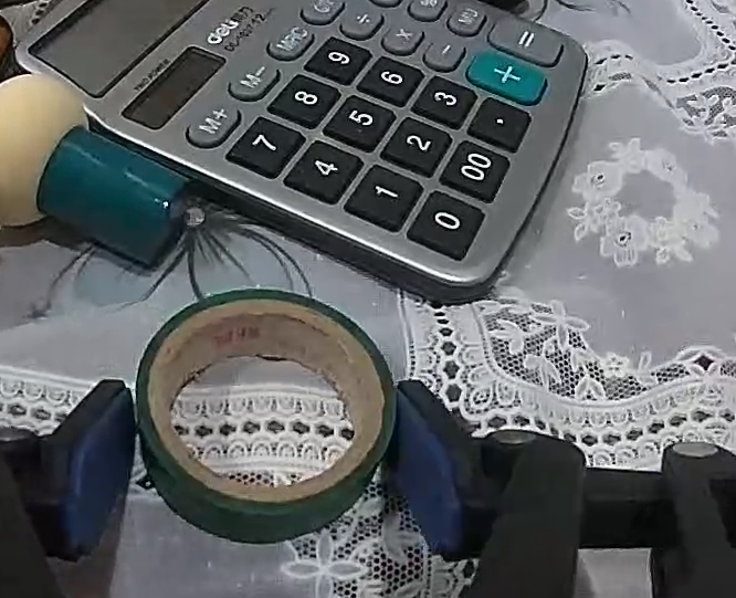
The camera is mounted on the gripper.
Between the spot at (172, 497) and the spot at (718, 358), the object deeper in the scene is the spot at (718, 358).
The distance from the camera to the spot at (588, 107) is two hundred thirty-seven millimetres.
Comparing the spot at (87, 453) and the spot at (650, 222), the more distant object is the spot at (650, 222).
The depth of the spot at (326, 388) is one hundred sixty-eight millimetres.
